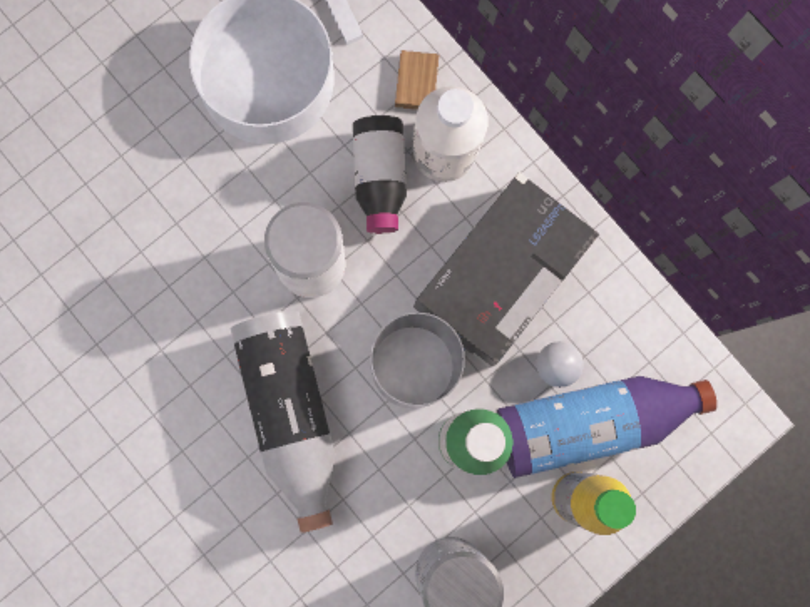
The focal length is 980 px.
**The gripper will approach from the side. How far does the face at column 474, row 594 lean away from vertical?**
About 90°

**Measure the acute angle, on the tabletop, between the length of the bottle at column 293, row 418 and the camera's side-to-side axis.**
About 75°

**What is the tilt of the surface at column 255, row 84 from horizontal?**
About 0°

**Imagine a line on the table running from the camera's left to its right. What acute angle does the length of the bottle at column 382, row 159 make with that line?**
About 87°

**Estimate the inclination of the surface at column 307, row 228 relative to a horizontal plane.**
About 0°

